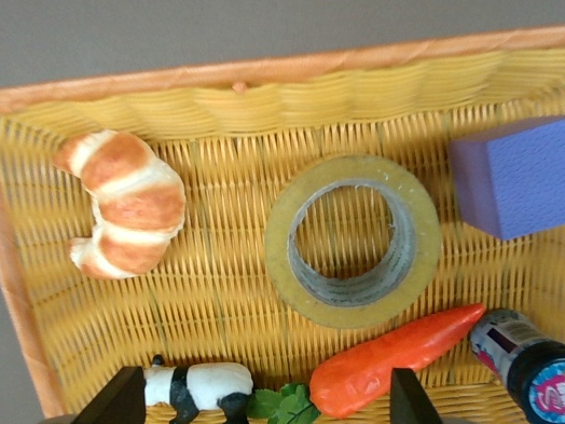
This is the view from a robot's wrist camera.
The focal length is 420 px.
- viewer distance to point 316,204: 12.1 inches
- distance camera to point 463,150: 10.5 inches
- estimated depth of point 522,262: 12.0 inches
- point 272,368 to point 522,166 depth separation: 3.5 inches
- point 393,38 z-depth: 11.4 inches
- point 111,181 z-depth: 10.1 inches
